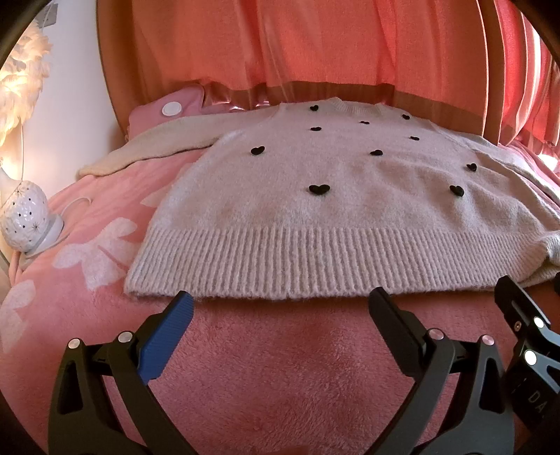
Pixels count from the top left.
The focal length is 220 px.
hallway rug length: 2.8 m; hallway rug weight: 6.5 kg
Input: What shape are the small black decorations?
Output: Small hearts
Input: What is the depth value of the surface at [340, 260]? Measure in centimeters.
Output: 13.6 cm
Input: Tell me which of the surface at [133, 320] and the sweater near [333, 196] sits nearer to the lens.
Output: the surface at [133, 320]
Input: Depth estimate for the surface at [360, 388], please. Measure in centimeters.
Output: 8.5 cm
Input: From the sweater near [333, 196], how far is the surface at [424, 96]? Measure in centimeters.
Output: 45.5 cm
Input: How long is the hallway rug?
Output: The hallway rug is 2.8 m long.
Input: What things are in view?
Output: A beige sweater on a pinkish bed, a reddish-orange curtain, a pink pillow-like item, a white lamp-like object and black gripper parts are in view.
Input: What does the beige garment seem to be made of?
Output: It seems to be made of a soft knitted fabric.
